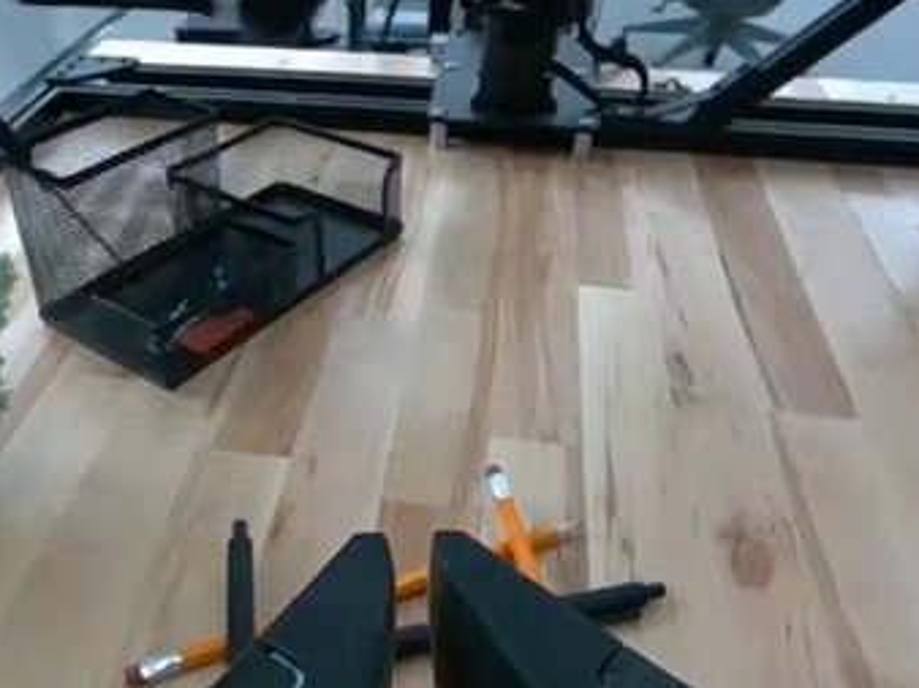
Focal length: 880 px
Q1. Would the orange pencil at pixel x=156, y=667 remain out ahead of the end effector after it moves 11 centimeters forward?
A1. Yes.

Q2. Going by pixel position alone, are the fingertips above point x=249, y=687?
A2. Yes.

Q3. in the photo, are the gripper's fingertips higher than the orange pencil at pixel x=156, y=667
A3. Yes.

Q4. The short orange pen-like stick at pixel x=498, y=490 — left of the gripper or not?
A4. No.

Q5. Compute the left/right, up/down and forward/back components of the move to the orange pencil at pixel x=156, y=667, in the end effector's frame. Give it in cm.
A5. left: 7.8, down: 13.1 and forward: 16.7

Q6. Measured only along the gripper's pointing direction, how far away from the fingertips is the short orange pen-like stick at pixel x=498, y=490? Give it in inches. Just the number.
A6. 9.9

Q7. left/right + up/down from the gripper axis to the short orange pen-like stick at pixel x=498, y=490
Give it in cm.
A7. right: 5.5 and down: 10.0

